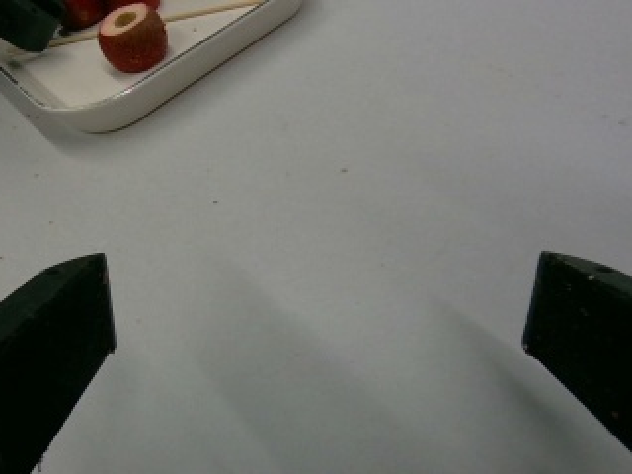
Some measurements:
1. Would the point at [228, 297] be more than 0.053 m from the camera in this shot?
Yes
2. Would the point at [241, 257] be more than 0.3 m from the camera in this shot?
No
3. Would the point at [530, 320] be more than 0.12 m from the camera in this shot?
No
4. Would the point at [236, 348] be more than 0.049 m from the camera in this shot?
Yes
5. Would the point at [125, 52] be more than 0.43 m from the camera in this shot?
No
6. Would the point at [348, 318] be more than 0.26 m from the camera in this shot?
No
